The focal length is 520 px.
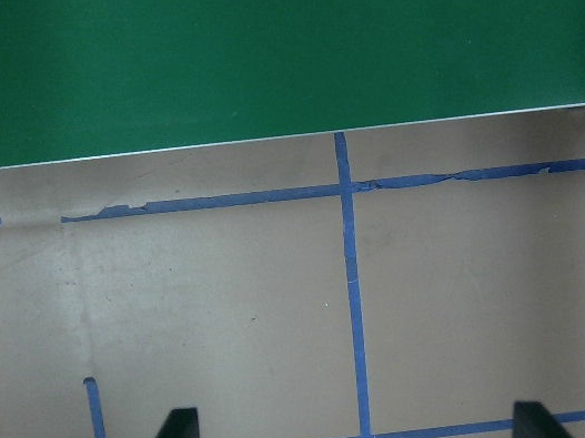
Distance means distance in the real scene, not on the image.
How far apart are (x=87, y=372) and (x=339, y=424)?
0.238m

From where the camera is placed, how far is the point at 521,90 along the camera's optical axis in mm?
375

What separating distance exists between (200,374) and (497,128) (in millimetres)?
349

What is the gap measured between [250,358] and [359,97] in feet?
0.838

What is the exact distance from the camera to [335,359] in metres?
0.476

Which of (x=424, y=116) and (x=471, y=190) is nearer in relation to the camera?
(x=424, y=116)

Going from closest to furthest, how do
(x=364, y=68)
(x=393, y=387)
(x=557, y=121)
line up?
(x=364, y=68), (x=557, y=121), (x=393, y=387)

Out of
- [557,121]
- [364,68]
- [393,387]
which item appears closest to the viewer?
[364,68]

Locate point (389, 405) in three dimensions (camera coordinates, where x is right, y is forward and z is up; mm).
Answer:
(91, 482, -176)

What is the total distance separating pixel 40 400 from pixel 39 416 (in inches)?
0.61

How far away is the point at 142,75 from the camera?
0.374 metres

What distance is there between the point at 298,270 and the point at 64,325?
21.6 centimetres

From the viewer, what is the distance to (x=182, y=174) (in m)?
0.455

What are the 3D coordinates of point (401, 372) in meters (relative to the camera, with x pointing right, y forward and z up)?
(0.102, 0.478, -0.144)

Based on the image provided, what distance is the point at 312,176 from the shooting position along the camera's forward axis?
17.92 inches

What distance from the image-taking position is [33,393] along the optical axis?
0.480 m

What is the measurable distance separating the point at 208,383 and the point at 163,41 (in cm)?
29.8

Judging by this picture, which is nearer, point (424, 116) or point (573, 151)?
point (424, 116)

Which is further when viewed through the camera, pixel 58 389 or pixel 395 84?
pixel 58 389

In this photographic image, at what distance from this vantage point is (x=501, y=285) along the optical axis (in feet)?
1.533

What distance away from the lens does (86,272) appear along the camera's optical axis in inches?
18.35

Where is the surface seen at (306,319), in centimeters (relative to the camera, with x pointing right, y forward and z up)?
(1.3, 47.1, -9.3)

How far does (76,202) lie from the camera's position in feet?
1.503
